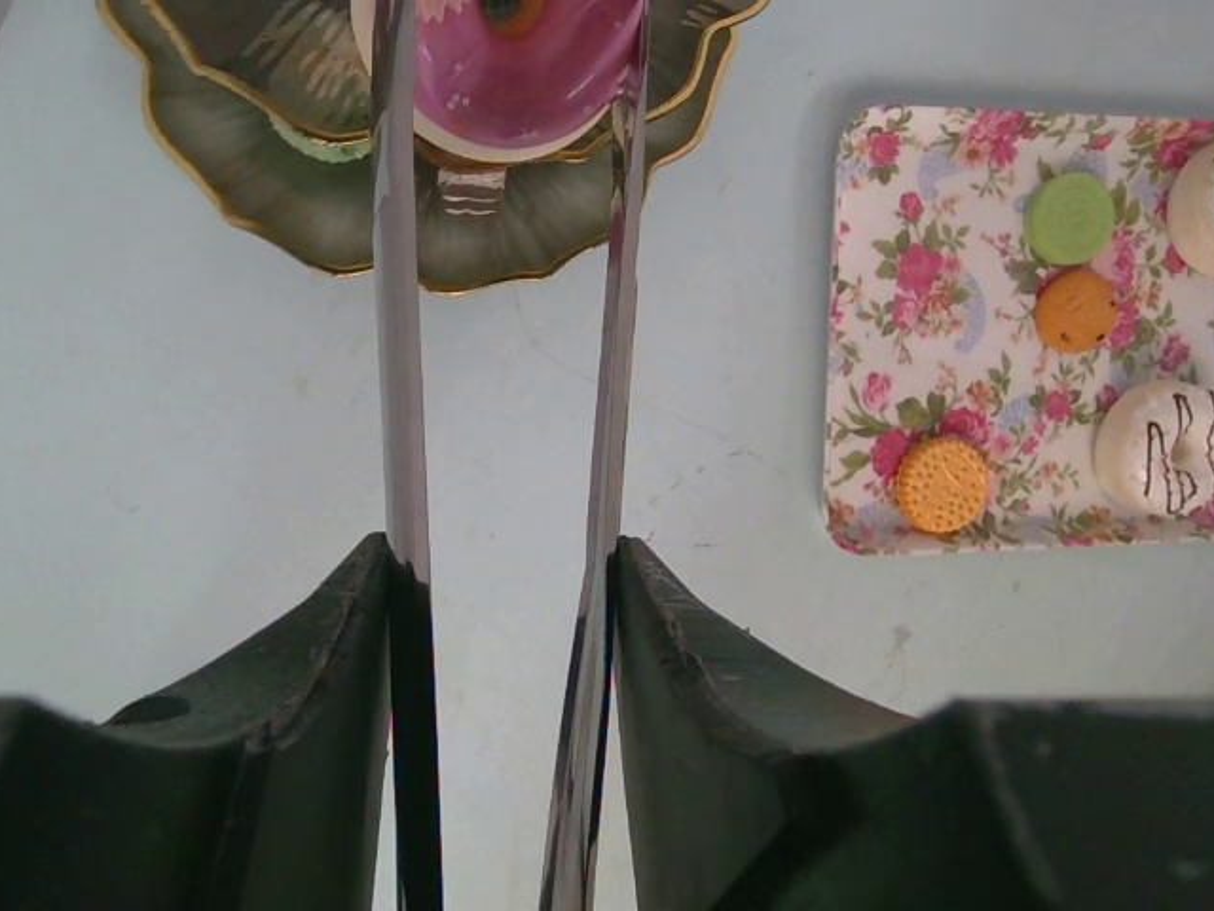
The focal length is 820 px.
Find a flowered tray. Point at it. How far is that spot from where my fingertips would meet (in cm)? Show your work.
Where the fingertips would meet: at (512, 554), depth ≈ 14.9 cm
Flowered tray: at (941, 365), depth ≈ 40.8 cm
Ahead = object depth - fingertip depth = 40.8 - 14.9 = 25.9 cm
Right of the fingertips ≈ 21.2 cm
Down from the fingertips ≈ -6.4 cm
Straight-line distance = √(ahead² + right² + down²) = √(25.9² + 21.2² + (-6.4)²) = 34.1 cm
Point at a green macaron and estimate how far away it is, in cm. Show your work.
Position in the image: (1070, 219)
Opposite edges: (1054, 179), (1086, 260)
Size in the image = √((1086 - 1054)² + (260 - 179)²) = 87 px
Real size ≈ 4.4 cm
Depth = focal length × real size / size in the image = 820 × 4.4 / 87 = 41.5 cm
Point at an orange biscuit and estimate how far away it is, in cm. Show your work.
Position in the image: (941, 483)
Opposite edges: (909, 518), (975, 452)
Size in the image = √((975 - 909)² + (518 - 452)²) = 93 px
Real size ≈ 4.7 cm
Depth = focal length × real size / size in the image = 820 × 4.7 / 93 = 41.4 cm
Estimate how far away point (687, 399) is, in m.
0.393
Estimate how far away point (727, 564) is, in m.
0.406
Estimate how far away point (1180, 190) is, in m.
0.402
